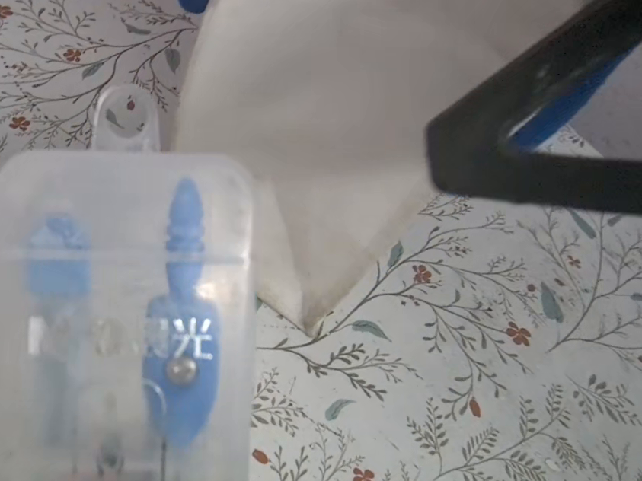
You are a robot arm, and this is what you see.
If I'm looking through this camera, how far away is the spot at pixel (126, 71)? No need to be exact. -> ~0.40 m
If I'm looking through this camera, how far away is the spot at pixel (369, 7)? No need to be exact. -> ~0.23 m
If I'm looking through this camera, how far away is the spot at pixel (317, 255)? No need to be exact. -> ~0.31 m
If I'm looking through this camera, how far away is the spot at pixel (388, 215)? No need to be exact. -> ~0.28 m
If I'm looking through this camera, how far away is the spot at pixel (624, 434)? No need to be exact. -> ~0.42 m
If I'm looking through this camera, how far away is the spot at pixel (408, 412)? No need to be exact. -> ~0.35 m
